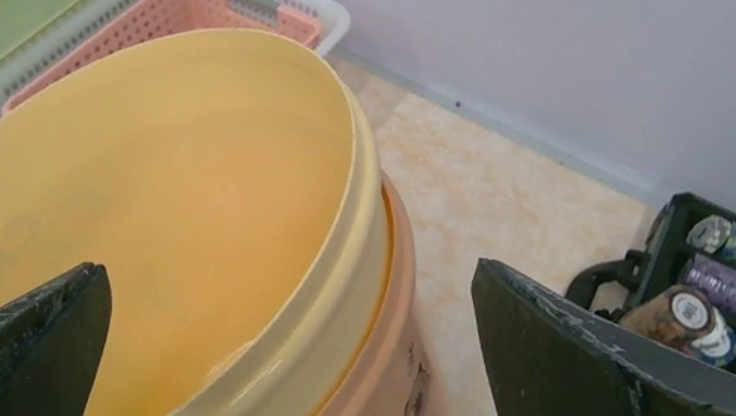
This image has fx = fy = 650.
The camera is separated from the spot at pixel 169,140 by 33 centimeters.
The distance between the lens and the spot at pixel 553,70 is 69 centimeters.
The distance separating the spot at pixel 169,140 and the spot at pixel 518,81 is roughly 48 centimeters.
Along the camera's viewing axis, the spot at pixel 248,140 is 33 centimeters out.
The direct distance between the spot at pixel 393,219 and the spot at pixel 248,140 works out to 11 centimeters.
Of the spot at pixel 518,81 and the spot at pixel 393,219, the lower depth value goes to the spot at pixel 393,219.
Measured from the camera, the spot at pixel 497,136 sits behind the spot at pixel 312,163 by 44 centimeters.
